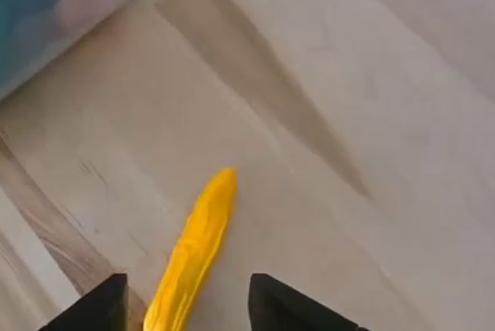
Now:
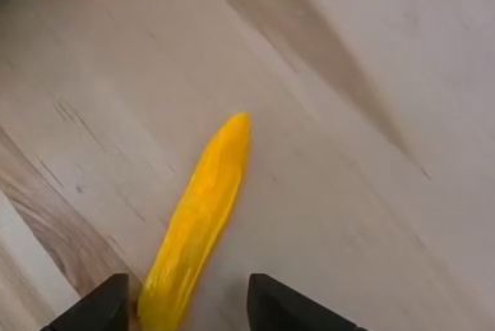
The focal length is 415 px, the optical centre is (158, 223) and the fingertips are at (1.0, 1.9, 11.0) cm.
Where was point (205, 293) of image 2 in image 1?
[199, 313]
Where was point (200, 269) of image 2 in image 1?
[195, 293]
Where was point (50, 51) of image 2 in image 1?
[73, 119]
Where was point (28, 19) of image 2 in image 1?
[55, 94]
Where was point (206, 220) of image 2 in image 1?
[199, 254]
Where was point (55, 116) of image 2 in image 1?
[78, 172]
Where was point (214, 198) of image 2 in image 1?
[206, 236]
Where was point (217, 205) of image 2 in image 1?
[208, 241]
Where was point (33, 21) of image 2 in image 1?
[60, 95]
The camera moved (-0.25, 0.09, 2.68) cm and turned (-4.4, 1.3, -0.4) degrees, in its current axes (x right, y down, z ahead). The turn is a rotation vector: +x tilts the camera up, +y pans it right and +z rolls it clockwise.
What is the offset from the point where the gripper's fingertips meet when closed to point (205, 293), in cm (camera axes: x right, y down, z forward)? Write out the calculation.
Same point in image 1: (199, 313)
Lens distortion: small
With the camera's turn undone = (199, 313) rotated by (4.4, -1.3, 0.4) degrees = (189, 280)
Shift in x = 189 − 205 = -16 px
Pixels from centre = 189 − 158 = 31 px
Depth = (focal length × move right − pixels from centre × move ahead) ÷ shift = (415 × (-0.25) − 31 × 2.68) ÷ (-16) = (-103.75 − 83.08) ÷ (-16) = -186.83 ÷ (-16) = 11.7 cm
Right of the camera = (x − centre x) × depth ÷ focal length = (205 − 158) × 11.7 ÷ 415 = 1.3 cm
Down from the camera = (y − centre y) × depth ÷ focal length = (293 − 223) × 11.7 ÷ 415 = 2.0 cm
From the fingertips = (right, down, depth) − fingertips = (1.3, 2.0, 11.7) − (1.0, 1.9, 11.0) = (0.3, 0.1, 0.7) cm
Between the fingers? maybe
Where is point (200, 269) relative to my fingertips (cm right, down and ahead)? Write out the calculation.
Same point in image 1: (195, 293)
Lens distortion: small
With the camera's turn undone = (195, 293) rotated by (4.4, -1.3, 0.4) degrees = (185, 261)
Shift in x = 185 − 200 = -15 px
Pixels from centre = 185 − 158 = 27 px
Depth = (focal length × move right − pixels from centre × move ahead) ÷ shift = (415 × (-0.25) − 27 × 2.68) ÷ (-15) = (-103.75 − 72.36) ÷ (-15) = -176.11 ÷ (-15) = 11.7 cm
Right of the camera = (x − centre x) × depth ÷ focal length = (200 − 158) × 11.7 ÷ 415 = 1.2 cm
Down from the camera = (y − centre y) × depth ÷ focal length = (269 − 223) × 11.7 ÷ 415 = 1.3 cm
From the fingertips = (right, down, depth) − fingertips = (1.2, 1.3, 11.7) − (1.0, 1.9, 11.0) = (0.2, -0.6, 0.7) cm
Between the fingers? maybe
